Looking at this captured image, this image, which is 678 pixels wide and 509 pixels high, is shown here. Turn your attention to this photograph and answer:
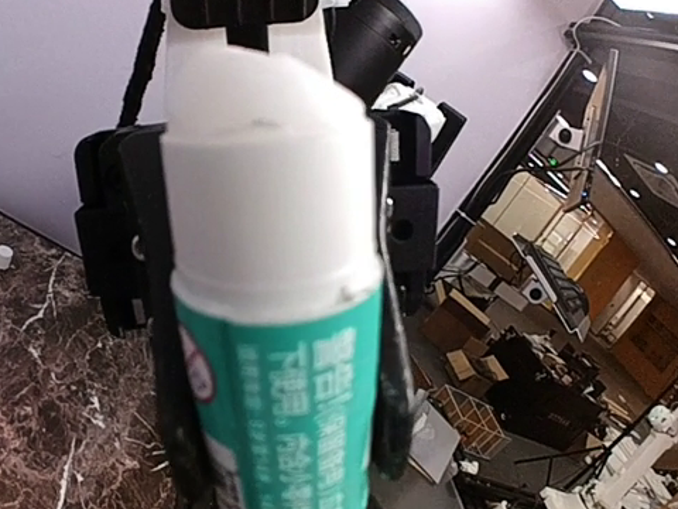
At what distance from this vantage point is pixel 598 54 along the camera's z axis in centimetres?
65.2

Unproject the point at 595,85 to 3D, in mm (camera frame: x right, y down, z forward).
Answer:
(432, -276, 701)

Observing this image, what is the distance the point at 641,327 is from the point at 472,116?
17.564 ft

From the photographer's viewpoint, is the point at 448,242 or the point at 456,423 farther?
the point at 456,423

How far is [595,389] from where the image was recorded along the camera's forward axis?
3606mm

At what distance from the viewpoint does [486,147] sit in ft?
2.470

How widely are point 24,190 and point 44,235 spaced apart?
0.274ft

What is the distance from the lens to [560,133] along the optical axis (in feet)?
2.445

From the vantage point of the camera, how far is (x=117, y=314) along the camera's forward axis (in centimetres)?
13.7

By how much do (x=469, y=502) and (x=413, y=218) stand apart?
0.787m

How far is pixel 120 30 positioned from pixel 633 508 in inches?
154.28

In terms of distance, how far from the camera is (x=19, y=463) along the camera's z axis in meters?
0.342

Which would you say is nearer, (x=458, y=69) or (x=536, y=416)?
(x=458, y=69)

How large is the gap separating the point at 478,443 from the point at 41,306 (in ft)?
9.149

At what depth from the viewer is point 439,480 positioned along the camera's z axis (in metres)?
0.754

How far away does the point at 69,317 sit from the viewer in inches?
21.41

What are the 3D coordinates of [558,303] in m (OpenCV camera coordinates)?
(0.324, 0.070, 0.663)

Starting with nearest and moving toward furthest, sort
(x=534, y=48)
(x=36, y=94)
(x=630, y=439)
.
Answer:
(x=36, y=94) < (x=534, y=48) < (x=630, y=439)

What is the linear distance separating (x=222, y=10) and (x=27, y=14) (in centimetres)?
68.4

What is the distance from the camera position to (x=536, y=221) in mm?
4710

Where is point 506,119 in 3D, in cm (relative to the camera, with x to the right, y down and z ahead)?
(27.4, -21.6, 73.7)

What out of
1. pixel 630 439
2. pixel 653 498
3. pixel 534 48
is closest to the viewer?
pixel 534 48

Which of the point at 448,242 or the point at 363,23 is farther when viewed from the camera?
the point at 448,242
